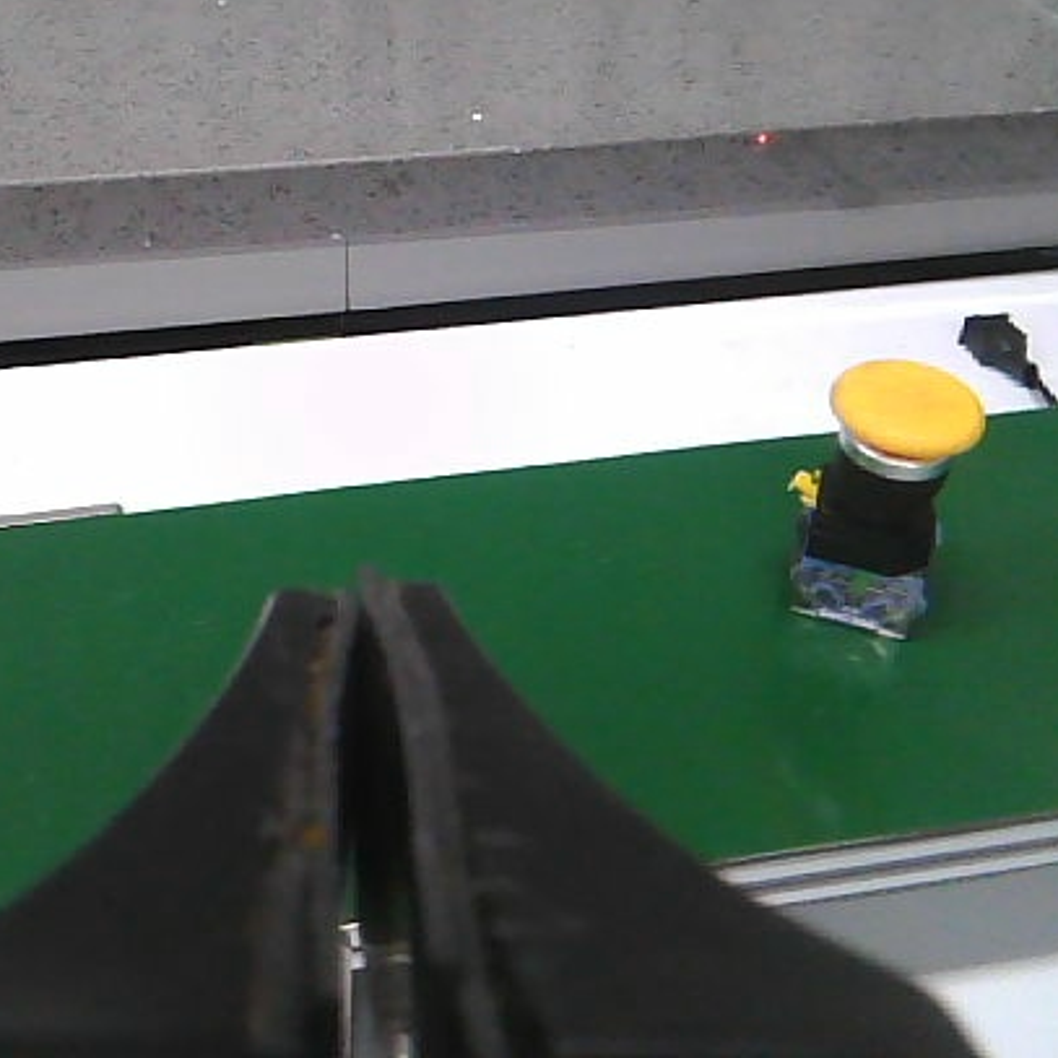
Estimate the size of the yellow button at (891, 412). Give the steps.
Actual size ≈ 3.8 cm
Edge pixels: (835, 412), (983, 412)
Apparent size = 983 - 835 = 148 px
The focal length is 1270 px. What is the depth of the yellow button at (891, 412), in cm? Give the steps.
Distance from the camera = focal length * actual size / apparent size = 1270 * 3.8 / 148 = 32.6 cm
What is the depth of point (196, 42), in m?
0.650
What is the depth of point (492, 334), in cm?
60.9
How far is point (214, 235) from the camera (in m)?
0.564
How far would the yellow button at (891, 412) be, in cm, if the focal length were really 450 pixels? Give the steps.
Distance from the camera = focal length * actual size / apparent size = 450 * 3.8 / 148 = 11.6 cm
